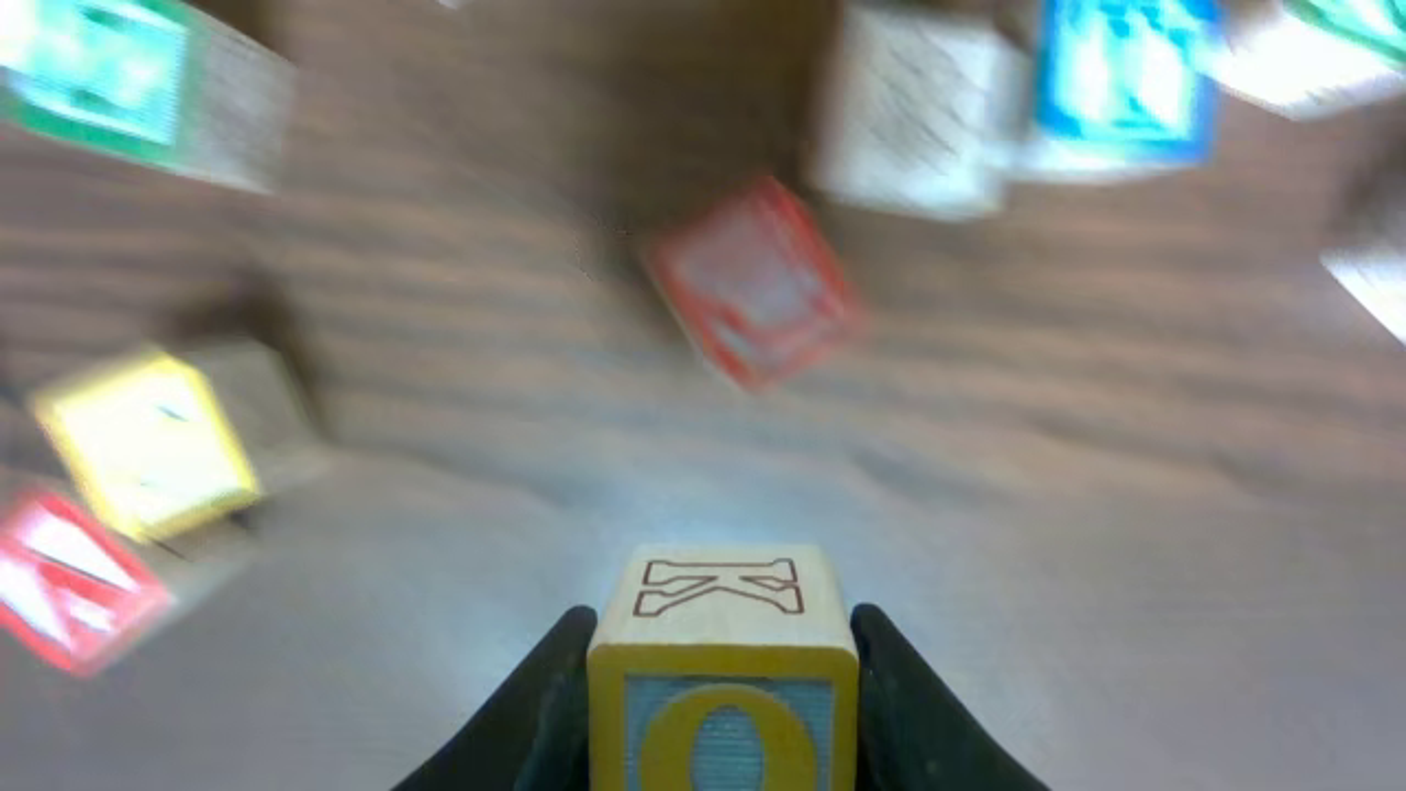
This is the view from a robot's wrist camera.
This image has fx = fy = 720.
To approach the cube at column 914, row 135 from the side facing the yellow block at column 135, row 425, do I come in from the right or left, in the camera view? left
With a barrier placed midway between the cube at column 914, row 135 and the yellow block at column 135, row 425, which side of it in the image, left or right, would the arm reach to grab the cube at column 914, row 135? right
